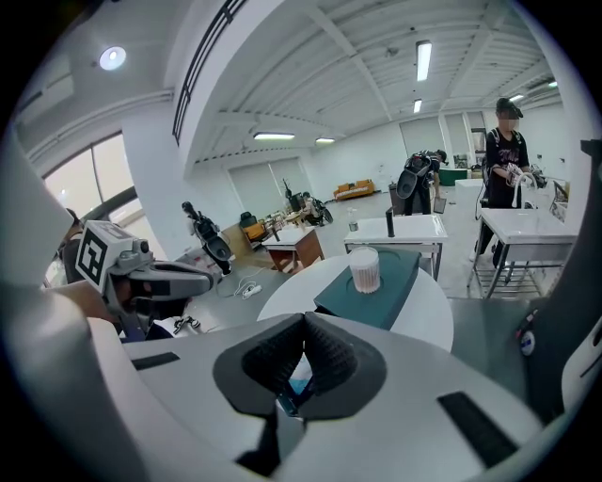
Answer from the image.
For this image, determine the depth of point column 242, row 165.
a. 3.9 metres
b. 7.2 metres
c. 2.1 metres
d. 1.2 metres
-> a
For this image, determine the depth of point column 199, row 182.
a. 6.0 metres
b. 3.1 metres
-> b
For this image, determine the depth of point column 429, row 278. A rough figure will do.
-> 0.3 metres
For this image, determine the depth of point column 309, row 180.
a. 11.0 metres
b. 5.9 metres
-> b
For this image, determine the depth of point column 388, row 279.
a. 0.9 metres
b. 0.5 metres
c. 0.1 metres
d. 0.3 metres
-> d
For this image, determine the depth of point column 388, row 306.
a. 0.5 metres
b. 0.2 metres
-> b
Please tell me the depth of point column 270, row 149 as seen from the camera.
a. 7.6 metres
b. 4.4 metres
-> b
